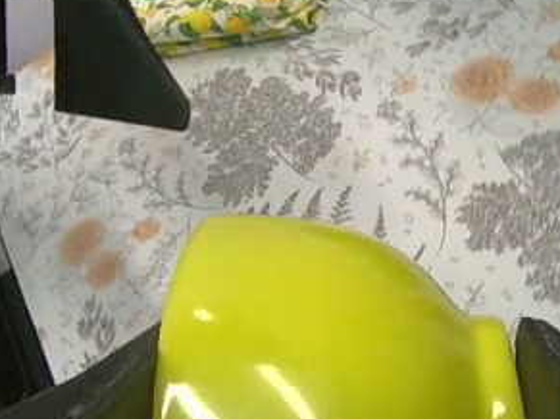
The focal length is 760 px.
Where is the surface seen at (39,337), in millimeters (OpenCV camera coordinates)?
(-161, 87, 525)

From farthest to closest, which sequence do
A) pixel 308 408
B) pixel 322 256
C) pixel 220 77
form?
pixel 220 77
pixel 322 256
pixel 308 408

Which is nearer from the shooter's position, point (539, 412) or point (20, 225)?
point (539, 412)

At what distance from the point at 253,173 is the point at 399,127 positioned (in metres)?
0.106

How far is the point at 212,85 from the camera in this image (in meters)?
0.600

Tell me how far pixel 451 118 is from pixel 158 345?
0.377 metres

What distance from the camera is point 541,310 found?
37.2 centimetres

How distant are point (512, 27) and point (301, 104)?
15.4 cm

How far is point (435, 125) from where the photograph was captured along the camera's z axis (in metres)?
0.474

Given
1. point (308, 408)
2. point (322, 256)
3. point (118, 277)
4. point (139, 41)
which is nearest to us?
point (308, 408)

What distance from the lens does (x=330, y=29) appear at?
1.889ft

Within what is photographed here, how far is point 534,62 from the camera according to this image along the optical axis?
0.468 metres

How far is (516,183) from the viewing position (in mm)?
422

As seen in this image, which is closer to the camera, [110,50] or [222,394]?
[222,394]

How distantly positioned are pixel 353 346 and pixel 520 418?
34 millimetres

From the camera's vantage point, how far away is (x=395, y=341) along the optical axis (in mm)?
128

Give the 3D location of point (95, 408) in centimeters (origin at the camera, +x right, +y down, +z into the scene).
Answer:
(-2.4, 2.6, 9.9)

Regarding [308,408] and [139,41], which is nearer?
[308,408]

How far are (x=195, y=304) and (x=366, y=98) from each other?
1.320ft

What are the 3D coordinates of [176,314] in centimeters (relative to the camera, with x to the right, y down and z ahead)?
(-1.7, 1.8, 13.0)

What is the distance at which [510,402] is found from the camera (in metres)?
0.130

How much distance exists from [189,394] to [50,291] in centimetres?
45.2

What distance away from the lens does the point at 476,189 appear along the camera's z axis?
433 mm
